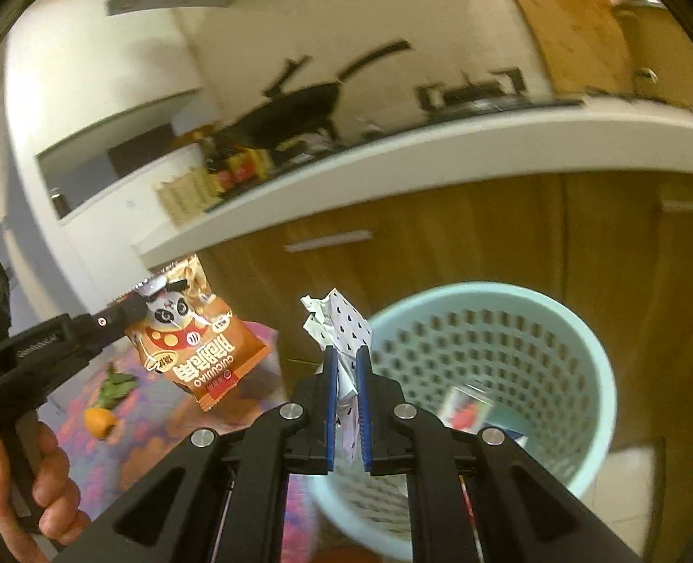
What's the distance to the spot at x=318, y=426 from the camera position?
3.0 in
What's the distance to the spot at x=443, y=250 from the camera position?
12.9 in
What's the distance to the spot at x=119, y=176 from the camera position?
35.2 in
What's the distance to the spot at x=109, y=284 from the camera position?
24.8 in
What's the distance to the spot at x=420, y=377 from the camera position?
13.9 in
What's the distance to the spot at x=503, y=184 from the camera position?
9.7 in
